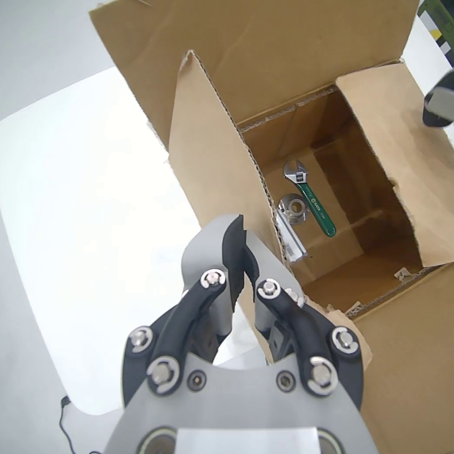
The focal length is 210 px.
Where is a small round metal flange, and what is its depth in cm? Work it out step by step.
Pixel: (293, 208)
Opposite edges: (287, 194), (301, 222)
Span in pixels = √((301 - 287)² + (222 - 194)²) = 31 px
Real span ≈ 5.7 cm
Distance from the camera = focal length × real span / span in pixels = 210 × 5.7 / 31 = 38.6 cm
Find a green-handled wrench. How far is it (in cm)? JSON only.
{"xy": [310, 202], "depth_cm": 37.1}
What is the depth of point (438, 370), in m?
0.159
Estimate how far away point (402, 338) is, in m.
0.182
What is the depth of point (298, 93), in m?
0.224
